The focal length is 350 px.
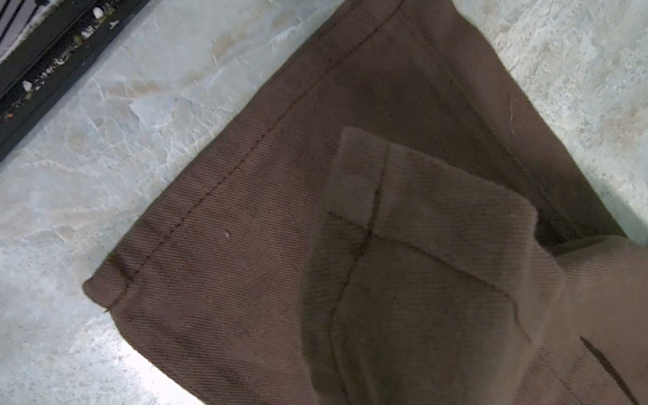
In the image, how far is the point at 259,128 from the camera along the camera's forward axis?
180 millimetres

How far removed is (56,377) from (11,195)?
0.078m

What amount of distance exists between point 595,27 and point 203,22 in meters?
0.216

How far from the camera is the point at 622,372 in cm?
19.7

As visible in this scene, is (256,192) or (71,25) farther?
(71,25)

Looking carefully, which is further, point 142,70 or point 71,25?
point 71,25

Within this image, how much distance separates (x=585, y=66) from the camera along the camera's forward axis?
0.638 feet

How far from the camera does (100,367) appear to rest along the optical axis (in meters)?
0.179

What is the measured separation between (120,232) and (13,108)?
4.06 inches

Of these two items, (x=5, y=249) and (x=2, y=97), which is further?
(x=2, y=97)

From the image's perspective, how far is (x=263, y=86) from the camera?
180mm

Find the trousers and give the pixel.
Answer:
(430, 296)

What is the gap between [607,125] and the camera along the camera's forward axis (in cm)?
19.7

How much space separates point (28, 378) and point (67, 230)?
0.065m

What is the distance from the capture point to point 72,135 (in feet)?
0.576

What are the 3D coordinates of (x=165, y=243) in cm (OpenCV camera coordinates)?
(-7.1, 1.8, 17.6)

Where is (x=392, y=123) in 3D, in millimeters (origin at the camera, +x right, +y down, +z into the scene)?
(37, -38, 185)

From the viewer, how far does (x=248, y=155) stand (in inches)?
7.09
